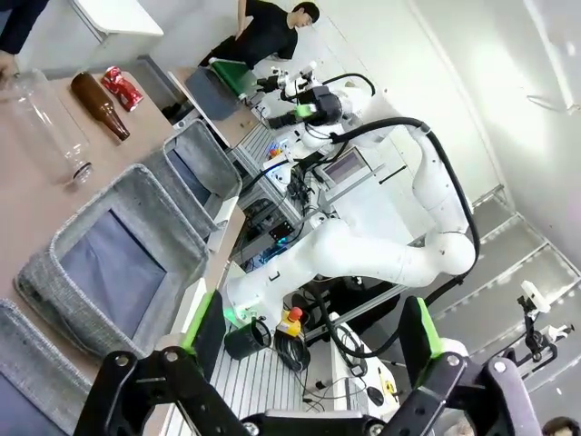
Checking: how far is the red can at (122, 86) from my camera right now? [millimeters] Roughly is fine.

Roughly 706 millimeters.

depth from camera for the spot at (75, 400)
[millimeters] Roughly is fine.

Roughly 273 millimeters.

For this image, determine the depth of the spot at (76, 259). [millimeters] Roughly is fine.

Roughly 422 millimeters.

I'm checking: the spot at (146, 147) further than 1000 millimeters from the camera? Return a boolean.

False

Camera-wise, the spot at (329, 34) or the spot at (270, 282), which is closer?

The spot at (270, 282).

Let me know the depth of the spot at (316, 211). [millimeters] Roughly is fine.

Roughly 1362 millimeters.

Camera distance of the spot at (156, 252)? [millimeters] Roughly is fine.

Roughly 545 millimeters.

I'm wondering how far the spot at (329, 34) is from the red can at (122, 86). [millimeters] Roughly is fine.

Roughly 1961 millimeters.

